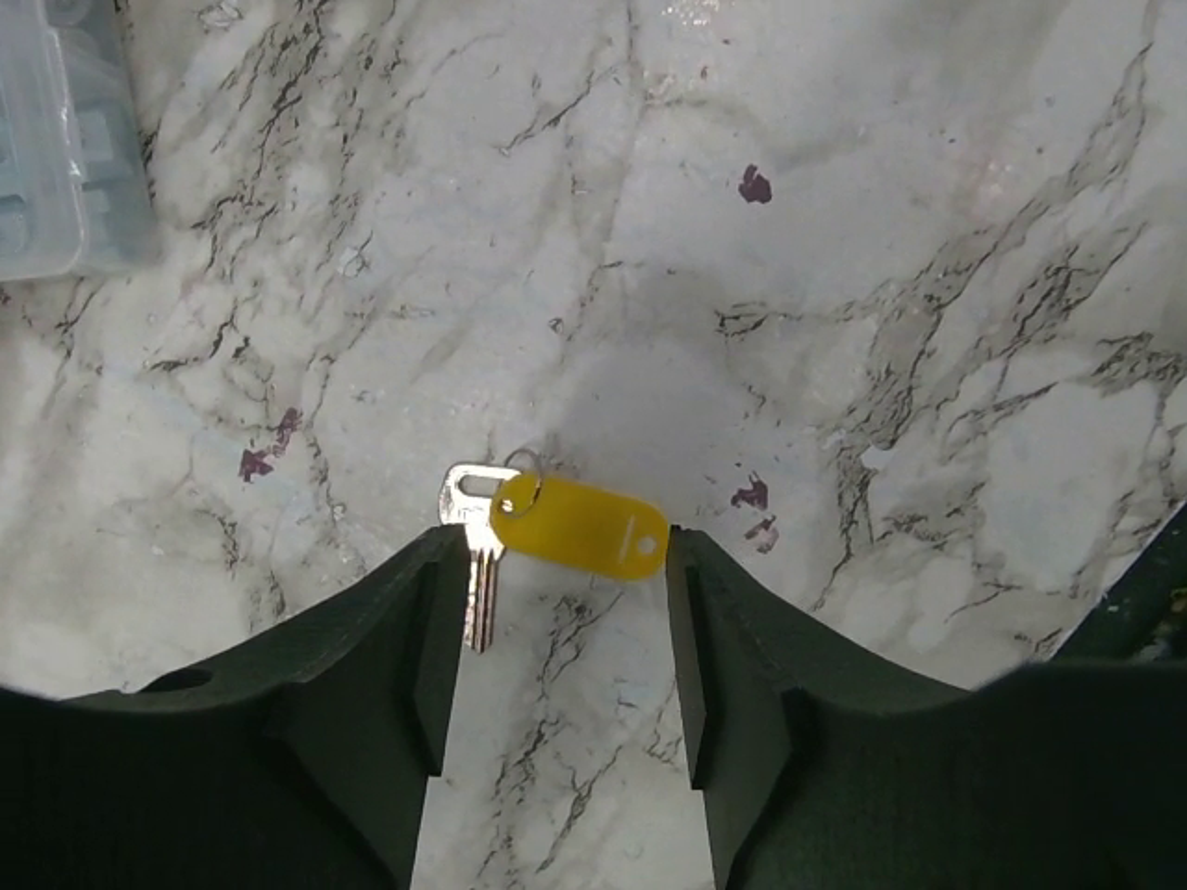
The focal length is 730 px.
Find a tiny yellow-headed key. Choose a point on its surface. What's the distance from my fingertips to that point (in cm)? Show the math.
Where the fingertips would meet: at (566, 546), depth ≈ 14.9 cm
Tiny yellow-headed key: at (579, 527), depth ≈ 19.1 cm
Forward = object depth - fingertip depth = 19.1 - 14.9 = 4.2 cm
Right of the fingertips ≈ 0.1 cm
Down from the fingertips ≈ 0.0 cm
Distance = sqrt(forward^2 + right^2 + down^2) = sqrt(4.2^2 + 0.1^2 + 0.0^2) = 4.2 cm
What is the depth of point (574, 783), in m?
0.207
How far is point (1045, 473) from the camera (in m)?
0.188
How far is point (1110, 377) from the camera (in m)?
0.183
